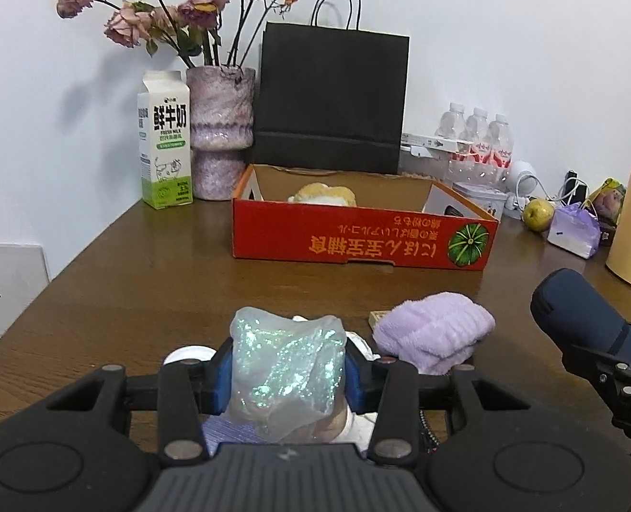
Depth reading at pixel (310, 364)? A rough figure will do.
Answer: Roughly 13 cm from the viewpoint.
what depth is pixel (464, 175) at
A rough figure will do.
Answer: I'd estimate 71 cm.
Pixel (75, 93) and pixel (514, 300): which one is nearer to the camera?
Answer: That would be pixel (514, 300).
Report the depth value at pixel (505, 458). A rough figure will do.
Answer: 5 cm, roughly.
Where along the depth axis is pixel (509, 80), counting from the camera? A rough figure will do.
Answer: The camera is 67 cm from pixel (509, 80).
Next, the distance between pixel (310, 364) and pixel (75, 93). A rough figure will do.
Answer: About 80 cm, straight-line.
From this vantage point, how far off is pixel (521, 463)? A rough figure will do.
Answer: Maybe 5 cm.
